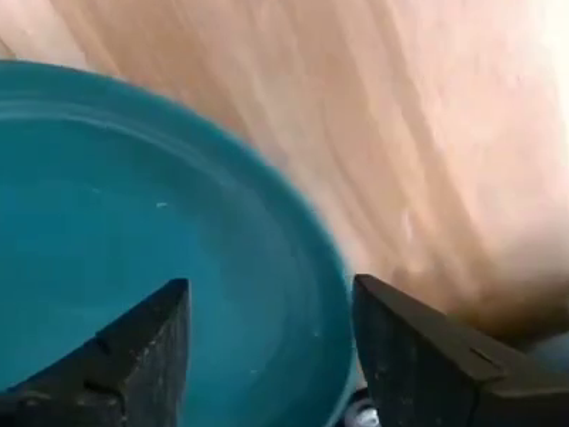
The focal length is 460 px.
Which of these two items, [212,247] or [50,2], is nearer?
[50,2]

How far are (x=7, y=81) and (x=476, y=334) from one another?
0.121 m

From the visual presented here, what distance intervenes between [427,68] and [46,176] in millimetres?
119

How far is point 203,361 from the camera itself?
0.172 m

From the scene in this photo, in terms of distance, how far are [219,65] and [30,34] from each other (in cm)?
5.5

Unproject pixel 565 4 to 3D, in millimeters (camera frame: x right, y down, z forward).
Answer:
(76, -57, 136)

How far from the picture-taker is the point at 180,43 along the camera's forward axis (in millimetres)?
130

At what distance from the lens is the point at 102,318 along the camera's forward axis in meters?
0.162

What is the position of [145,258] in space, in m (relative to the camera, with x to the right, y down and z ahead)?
(-0.048, 0.016, 0.153)

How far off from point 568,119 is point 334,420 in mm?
134

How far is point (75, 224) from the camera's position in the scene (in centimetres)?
14.3

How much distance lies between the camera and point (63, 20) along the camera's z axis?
12.3 cm

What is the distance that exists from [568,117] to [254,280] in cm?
11.1

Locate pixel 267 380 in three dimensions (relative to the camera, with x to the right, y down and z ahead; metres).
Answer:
(-0.007, 0.065, 0.177)

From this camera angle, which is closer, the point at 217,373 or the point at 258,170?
the point at 258,170

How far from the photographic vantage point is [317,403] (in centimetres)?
18.1

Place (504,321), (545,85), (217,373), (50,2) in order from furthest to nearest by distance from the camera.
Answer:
(504,321), (217,373), (545,85), (50,2)

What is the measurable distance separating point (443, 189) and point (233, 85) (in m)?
0.079

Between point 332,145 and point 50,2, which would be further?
point 332,145

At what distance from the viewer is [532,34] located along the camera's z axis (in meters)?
0.140

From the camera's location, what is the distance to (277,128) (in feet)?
0.478

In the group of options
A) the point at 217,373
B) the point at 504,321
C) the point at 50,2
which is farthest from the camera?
the point at 504,321

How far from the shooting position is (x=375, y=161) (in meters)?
0.155
